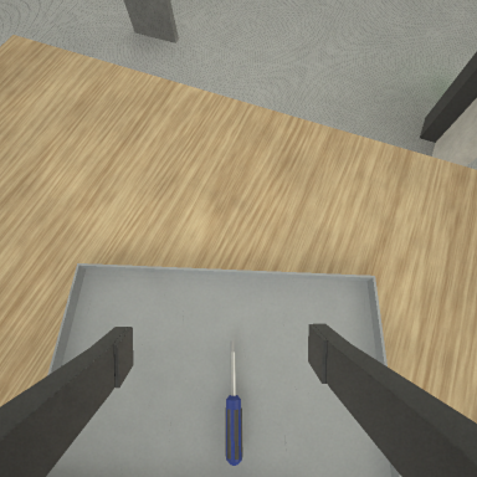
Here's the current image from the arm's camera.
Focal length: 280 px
Prompt: Where do I need to move, side to side and up and down, to be pointing at the tray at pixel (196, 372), in inches?
Response: The planar move that aligns the end effector with the tray is 0.9 inches left and 3.2 inches down.

Prompt: In the left-right direction, how far is the screwdriver from the fingers, in inches?
Response: Laterally, the screwdriver lies away from the gripper tips by 0.4 inches right.

Prompt: Robot, is the spot at pixel (153, 338) under 15 inches from your finger tips?
Response: yes

Prompt: Advance the TCP 6 inches along its approach direction: would it remain short of the tray?
Response: no

